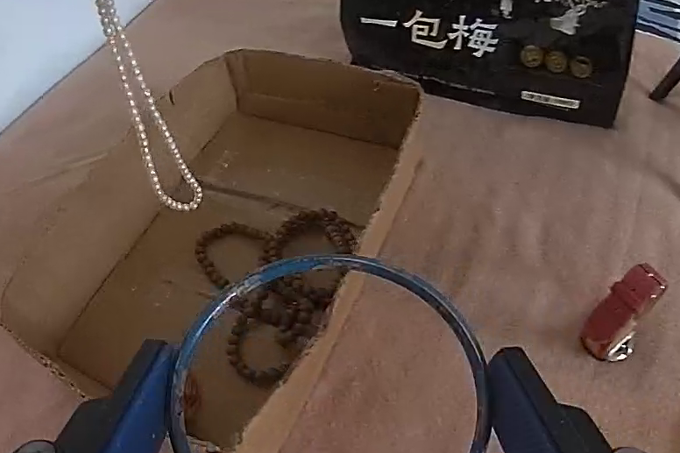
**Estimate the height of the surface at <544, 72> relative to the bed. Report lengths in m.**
Its height is 0.042 meters.

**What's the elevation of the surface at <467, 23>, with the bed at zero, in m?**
It's 0.062 meters up.

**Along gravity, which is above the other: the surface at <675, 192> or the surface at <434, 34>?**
It's the surface at <434, 34>.

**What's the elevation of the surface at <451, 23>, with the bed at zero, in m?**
It's 0.061 meters up.

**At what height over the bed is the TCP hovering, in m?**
The tips are 0.155 meters up.

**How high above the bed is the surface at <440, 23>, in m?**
Its height is 0.060 meters.

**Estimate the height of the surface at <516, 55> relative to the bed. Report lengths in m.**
It's 0.048 meters up.

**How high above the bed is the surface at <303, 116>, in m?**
Its height is 0.015 meters.

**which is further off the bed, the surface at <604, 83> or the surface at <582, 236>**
It's the surface at <604, 83>.

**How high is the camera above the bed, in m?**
It's 0.275 meters up.

